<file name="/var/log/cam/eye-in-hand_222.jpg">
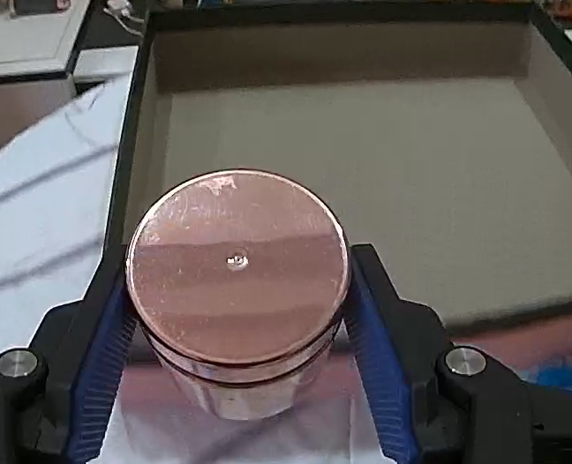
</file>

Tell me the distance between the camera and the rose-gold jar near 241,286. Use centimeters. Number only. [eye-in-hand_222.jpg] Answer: 10.5
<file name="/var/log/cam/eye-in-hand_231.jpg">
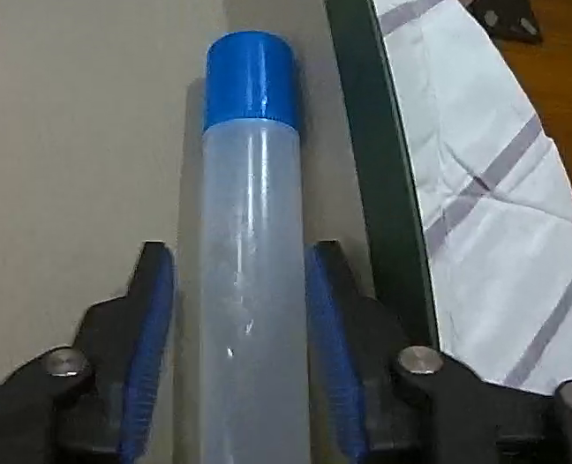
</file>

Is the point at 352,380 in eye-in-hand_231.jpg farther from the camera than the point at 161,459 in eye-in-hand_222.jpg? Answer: No.
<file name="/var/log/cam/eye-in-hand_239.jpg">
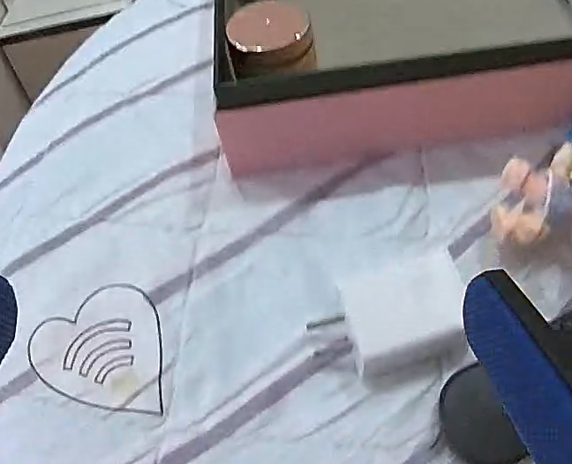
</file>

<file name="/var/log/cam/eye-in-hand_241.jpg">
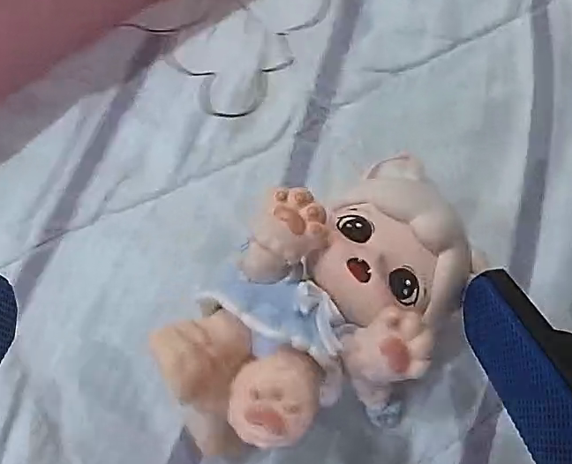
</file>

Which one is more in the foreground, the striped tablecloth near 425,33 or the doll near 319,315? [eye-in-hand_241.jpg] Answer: doll
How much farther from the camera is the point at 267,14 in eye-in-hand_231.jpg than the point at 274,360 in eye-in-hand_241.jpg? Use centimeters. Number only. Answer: 5.2
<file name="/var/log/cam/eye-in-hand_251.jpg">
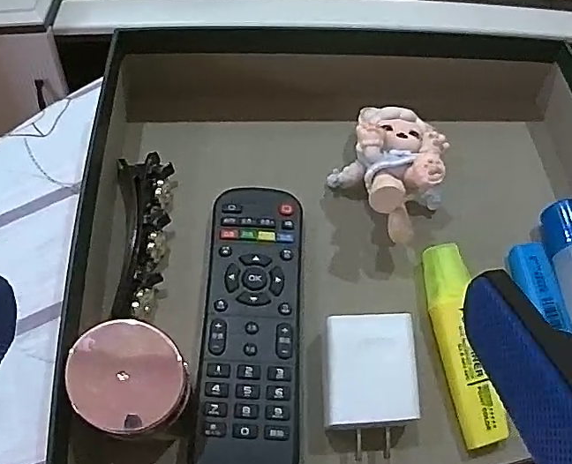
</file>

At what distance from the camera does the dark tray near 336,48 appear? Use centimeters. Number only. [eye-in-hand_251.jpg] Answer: 29.2
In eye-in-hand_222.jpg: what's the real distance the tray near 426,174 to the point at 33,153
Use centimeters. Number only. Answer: 24.2
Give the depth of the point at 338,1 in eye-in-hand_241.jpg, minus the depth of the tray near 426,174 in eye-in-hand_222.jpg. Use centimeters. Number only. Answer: -13.9
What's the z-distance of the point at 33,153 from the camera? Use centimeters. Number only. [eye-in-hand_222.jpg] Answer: 31.5
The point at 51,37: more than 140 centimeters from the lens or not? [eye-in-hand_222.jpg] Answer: No.
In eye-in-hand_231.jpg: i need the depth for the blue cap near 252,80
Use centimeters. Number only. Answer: 13.0
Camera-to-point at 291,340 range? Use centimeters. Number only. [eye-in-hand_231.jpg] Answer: 11.8
